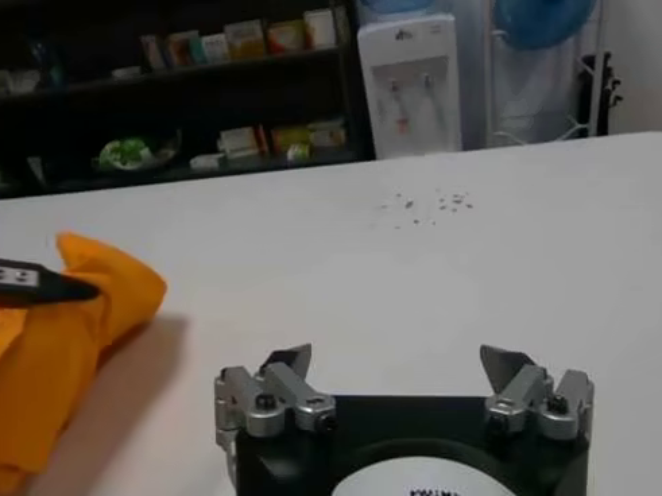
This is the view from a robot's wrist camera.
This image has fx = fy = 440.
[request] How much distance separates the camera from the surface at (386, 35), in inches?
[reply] approx. 51.7 in
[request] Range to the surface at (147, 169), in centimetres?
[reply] approx. 189.8 cm
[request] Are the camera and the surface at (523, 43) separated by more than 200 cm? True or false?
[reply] false
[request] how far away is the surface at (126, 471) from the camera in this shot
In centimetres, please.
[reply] approx. 28.3 cm
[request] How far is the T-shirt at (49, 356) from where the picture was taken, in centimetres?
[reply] approx. 26.7 cm
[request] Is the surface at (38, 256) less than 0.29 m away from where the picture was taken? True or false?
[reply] false
